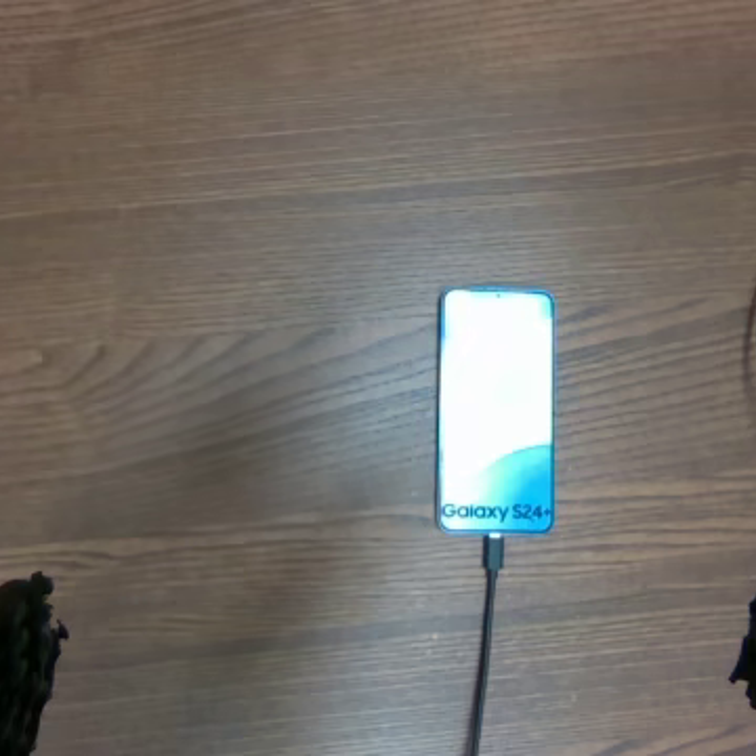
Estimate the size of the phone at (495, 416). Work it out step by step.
Physical size ≈ 15.8 cm
Edges: (495, 288), (495, 532)
Size in the image = 532 - 288 = 244 px
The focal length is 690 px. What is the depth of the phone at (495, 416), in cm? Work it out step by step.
Distance = focal length × physical size / size in the image = 690 × 15.8 / 244 = 44.7 cm
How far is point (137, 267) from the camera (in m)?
0.45
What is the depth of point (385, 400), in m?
0.45
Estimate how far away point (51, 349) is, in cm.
43.7
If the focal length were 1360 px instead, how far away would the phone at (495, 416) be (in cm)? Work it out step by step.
Distance = focal length × physical size / size in the image = 1360 × 15.8 / 244 = 88.1 cm
